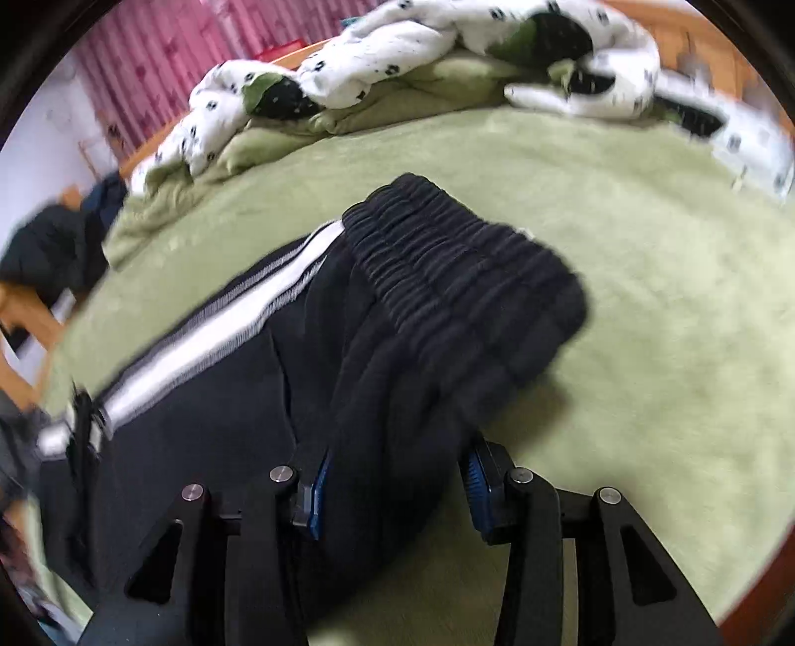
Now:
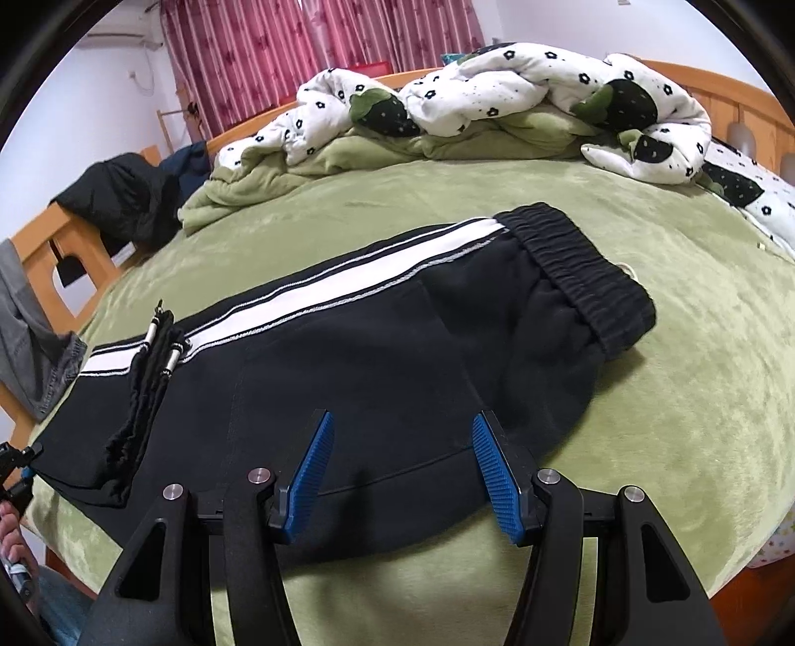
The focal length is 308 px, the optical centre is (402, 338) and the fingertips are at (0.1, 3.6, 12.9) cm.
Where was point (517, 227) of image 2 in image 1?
[352, 226]
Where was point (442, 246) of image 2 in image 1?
[288, 277]
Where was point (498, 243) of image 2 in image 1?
[331, 261]
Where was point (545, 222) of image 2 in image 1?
[390, 203]
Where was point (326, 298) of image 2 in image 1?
[192, 363]
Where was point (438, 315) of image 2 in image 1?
[282, 370]
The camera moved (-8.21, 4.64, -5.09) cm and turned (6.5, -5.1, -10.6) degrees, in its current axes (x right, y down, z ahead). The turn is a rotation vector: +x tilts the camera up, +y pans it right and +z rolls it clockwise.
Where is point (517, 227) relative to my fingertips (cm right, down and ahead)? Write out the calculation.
In image 1: (352, 226)
Lens distortion: too large to triangulate
Estimated depth ≈ 20.4 cm
Right of the camera ≈ 8.4 cm
Down from the camera ≈ -8.2 cm
Offset = (right, down, depth) − fingertips = (8.4, -8.2, 20.4) − (0.1, 3.6, 12.9) = (8.3, -11.8, 7.5) cm
If I closed now, would that point be between the fingertips? no
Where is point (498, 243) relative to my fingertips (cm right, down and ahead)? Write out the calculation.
In image 1: (331, 261)
Lens distortion: small
Corrected for the turn = (331, 261) rotated by (-6.5, 5.1, 10.6) degrees = (372, 289)
Parallax in x = 372 − 498 = -126 px
Pixels from centre = 372 − 402 = -30 px
Depth = (focal length × move right − pixels from centre × move ahead) ÷ parallax = (308 × (-8.21) − (-30) × (-5.09)) ÷ (-126) = (-2528.68 − 152.7) ÷ (-126) = -2681.38 ÷ (-126) = 21.3 cm
Right of the camera ≈ 7.1 cm
Down from the camera ≈ -7.0 cm
Offset = (right, down, depth) − fingertips = (7.1, -7.0, 21.3) − (0.1, 3.6, 12.9) = (7.0, -10.6, 8.4) cm
If I closed now, would that point be between the fingertips? no
